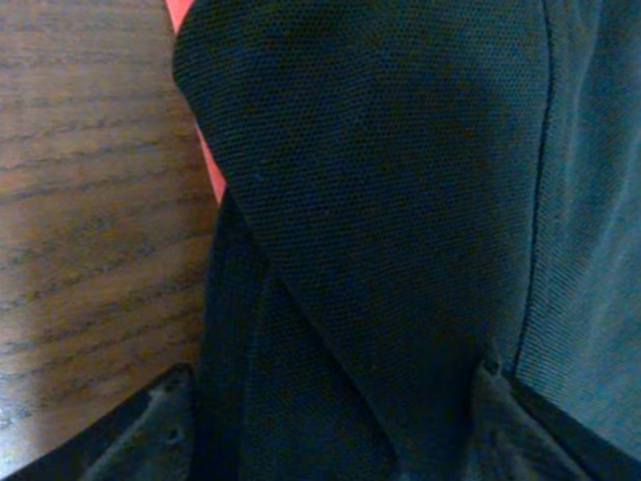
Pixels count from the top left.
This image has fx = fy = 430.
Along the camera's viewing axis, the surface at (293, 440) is 0.091 m out.
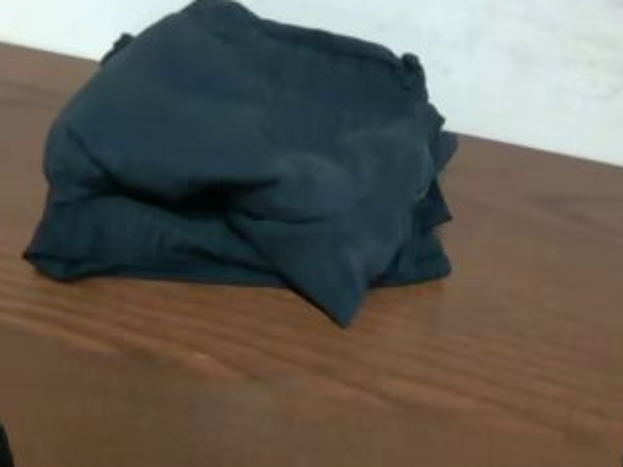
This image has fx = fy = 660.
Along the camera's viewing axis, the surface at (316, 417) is 0.307 m out.
